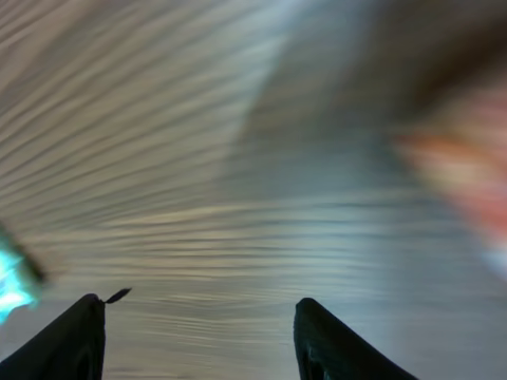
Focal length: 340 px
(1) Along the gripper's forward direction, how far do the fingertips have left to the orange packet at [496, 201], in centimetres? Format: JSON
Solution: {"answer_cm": 3.8}
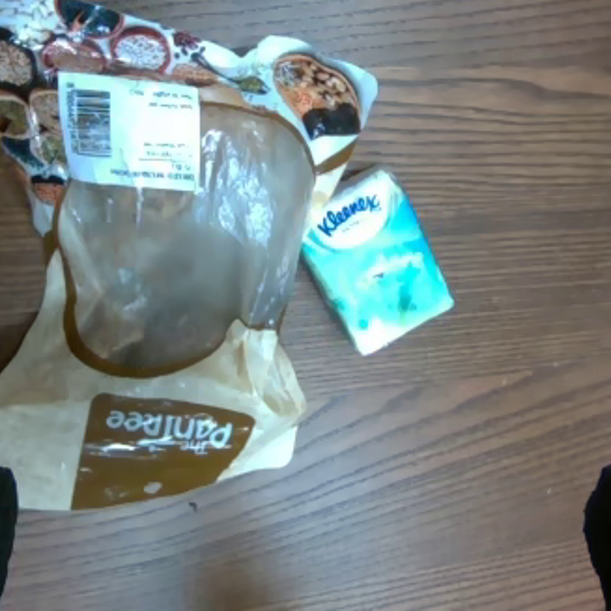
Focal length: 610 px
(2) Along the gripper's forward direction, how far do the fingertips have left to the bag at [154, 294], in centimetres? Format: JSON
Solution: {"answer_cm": 14.8}
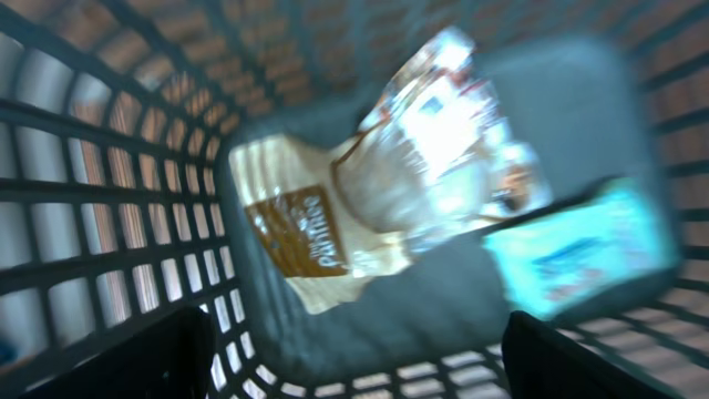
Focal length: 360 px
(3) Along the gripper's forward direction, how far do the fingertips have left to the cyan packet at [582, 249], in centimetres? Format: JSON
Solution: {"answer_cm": 16.1}
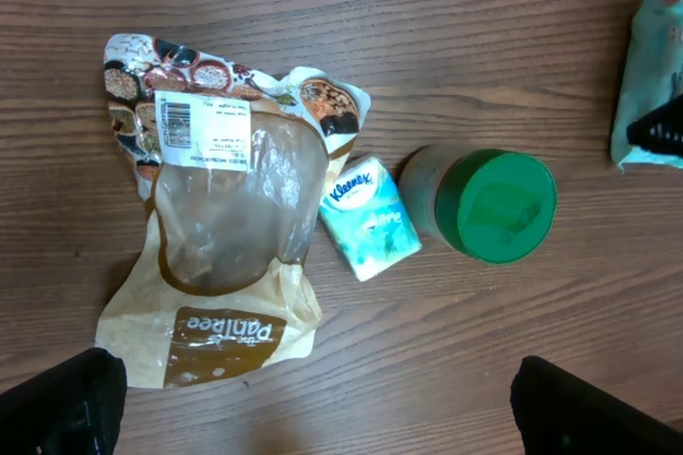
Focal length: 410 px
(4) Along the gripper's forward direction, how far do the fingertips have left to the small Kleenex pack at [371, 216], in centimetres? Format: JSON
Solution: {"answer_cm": 18.1}
